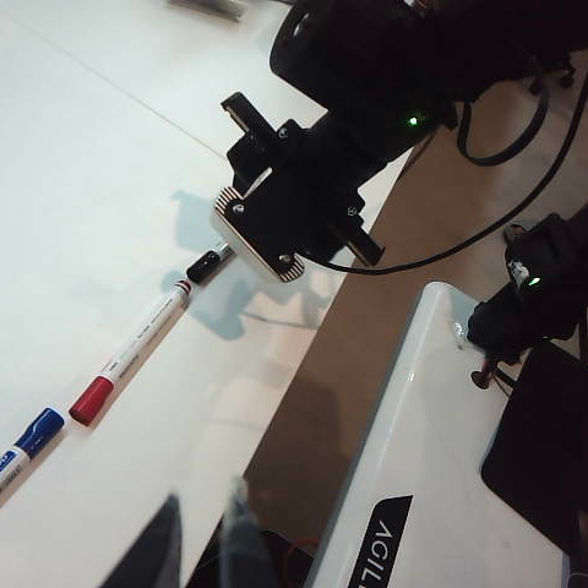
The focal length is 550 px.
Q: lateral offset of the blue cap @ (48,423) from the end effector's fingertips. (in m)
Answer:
The lateral move that lines the hand up with the blue cap @ (48,423) is 0.130m left.
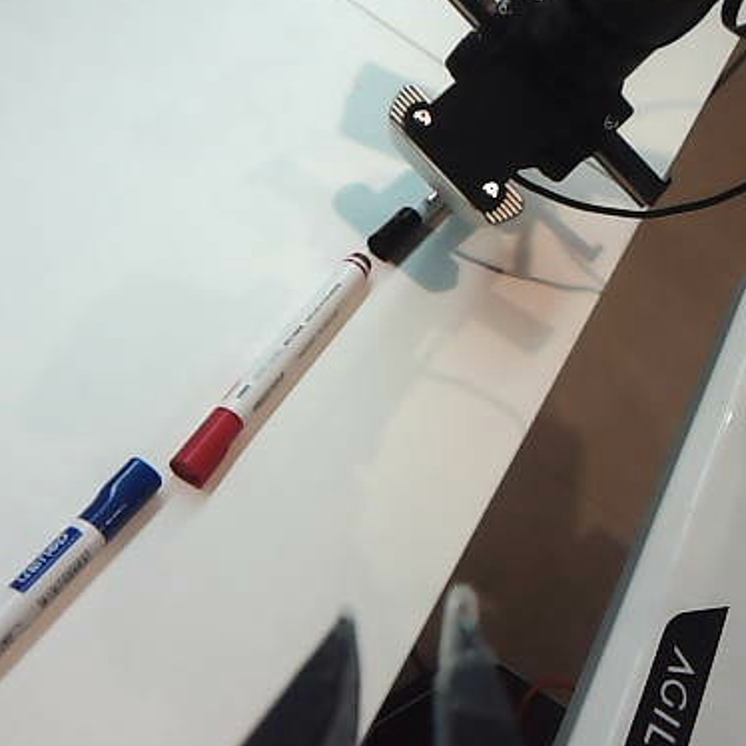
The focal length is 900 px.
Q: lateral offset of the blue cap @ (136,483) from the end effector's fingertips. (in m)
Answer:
The lateral move that lines the hand up with the blue cap @ (136,483) is 0.134m left.
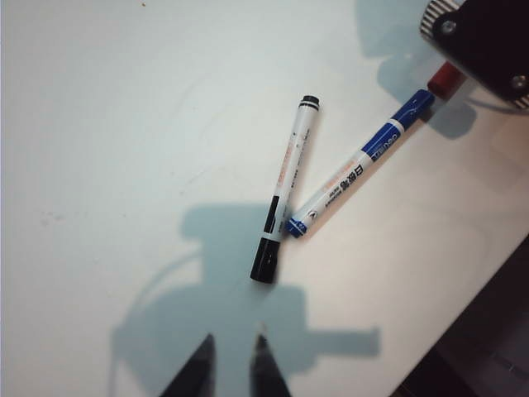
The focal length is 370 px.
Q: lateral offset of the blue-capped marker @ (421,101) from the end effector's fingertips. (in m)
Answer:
The lateral move that lines the hand up with the blue-capped marker @ (421,101) is 0.117m right.
